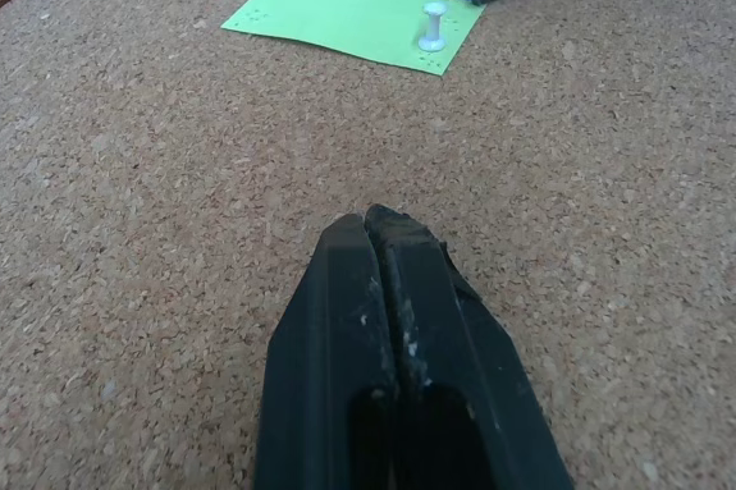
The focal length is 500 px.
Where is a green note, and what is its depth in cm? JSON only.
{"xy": [353, 3], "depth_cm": 15.9}
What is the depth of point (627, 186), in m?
0.109
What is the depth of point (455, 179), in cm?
11.4
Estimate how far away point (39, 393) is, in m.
0.092
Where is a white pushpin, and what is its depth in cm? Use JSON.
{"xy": [433, 41], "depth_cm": 14.3}
